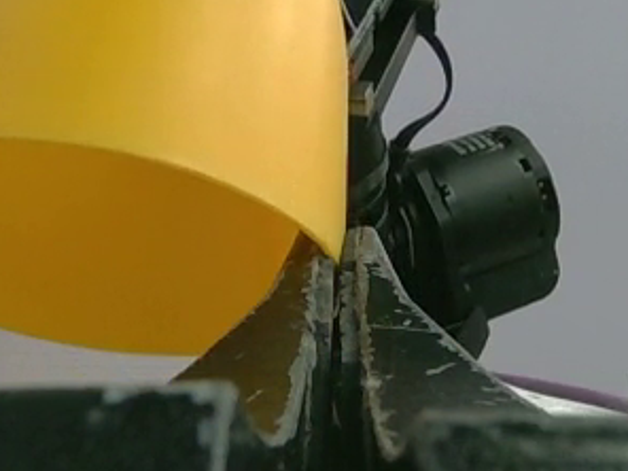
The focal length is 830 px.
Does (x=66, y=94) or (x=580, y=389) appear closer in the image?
(x=66, y=94)

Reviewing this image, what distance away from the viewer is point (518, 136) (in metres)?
0.32

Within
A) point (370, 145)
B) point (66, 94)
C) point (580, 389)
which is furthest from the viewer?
point (580, 389)

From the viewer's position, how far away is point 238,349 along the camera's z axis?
0.09 meters

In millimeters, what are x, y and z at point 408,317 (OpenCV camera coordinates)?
(11, 10, 102)

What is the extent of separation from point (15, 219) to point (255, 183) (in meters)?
0.07

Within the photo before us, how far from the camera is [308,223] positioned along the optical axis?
119 millimetres

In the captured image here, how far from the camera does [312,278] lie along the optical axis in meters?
0.12

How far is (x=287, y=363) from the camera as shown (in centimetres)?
8.7

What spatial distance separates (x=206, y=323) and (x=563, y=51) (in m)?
0.71

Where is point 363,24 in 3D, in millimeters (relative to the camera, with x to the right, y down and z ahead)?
(15, -64, 248)

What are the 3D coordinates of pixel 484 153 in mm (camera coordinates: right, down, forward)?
(66, -32, 316)

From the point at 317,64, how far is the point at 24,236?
6.8 cm

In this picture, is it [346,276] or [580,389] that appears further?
[580,389]

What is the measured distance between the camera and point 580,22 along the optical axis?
78.9 cm

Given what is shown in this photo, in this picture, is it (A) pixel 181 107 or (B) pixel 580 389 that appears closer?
(A) pixel 181 107

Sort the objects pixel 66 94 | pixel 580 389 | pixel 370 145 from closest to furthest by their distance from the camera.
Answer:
pixel 66 94
pixel 370 145
pixel 580 389

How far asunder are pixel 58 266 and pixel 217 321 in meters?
0.03

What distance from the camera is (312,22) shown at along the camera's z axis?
0.448 feet

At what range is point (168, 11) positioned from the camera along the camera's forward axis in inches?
4.50

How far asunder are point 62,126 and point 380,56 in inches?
6.95

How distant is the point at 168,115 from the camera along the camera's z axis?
0.11 m

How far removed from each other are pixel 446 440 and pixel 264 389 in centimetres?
4.7
